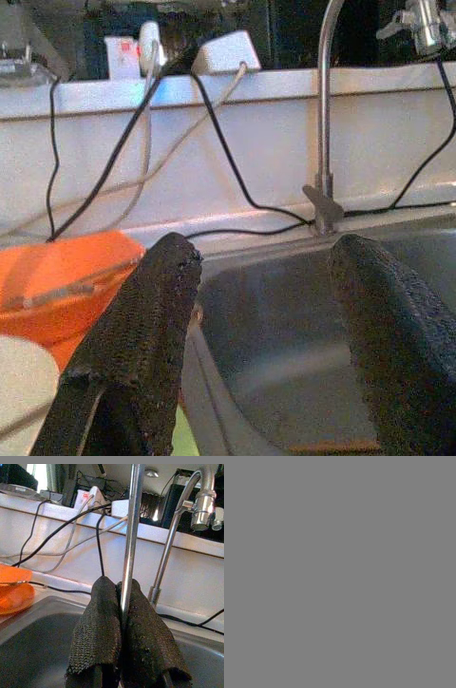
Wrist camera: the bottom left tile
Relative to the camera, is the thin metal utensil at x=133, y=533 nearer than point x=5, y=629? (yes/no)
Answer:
yes
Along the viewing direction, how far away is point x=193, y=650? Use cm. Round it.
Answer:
42 centimetres
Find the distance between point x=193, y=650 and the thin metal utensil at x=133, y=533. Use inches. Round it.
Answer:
17 inches
